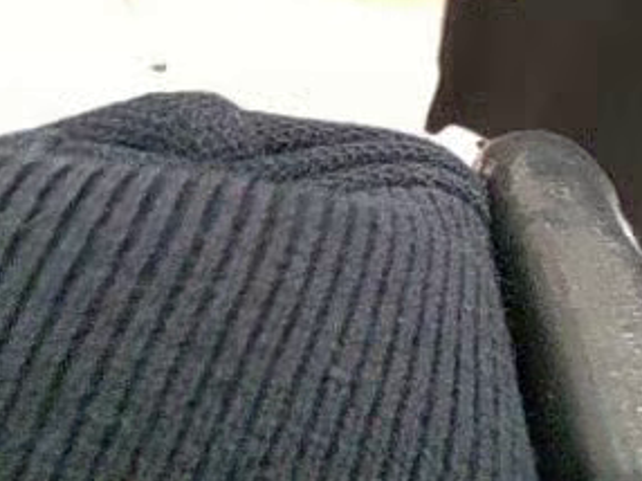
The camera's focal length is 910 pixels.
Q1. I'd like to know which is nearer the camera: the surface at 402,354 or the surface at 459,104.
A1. surface at 402,354

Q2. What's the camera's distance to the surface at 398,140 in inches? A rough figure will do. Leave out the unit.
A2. 3

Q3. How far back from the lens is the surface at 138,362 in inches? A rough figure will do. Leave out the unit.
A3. 2

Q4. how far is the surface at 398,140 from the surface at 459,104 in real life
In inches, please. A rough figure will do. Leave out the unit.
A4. 41

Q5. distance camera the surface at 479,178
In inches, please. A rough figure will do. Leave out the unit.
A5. 3

